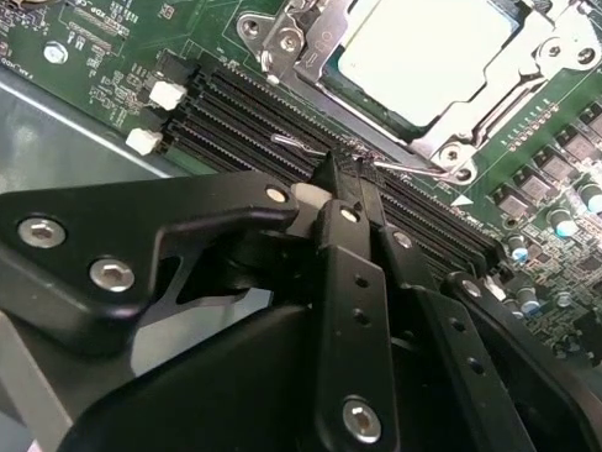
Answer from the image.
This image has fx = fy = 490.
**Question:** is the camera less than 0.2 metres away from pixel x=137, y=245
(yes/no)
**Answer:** yes

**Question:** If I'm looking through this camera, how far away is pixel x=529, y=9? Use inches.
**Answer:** 5.6 inches

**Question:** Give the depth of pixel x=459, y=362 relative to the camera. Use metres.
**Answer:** 0.082 metres

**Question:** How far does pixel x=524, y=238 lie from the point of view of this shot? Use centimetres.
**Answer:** 20.0 centimetres

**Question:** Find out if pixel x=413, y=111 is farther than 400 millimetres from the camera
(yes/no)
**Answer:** no

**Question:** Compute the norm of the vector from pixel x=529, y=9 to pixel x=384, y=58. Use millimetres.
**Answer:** 46 millimetres

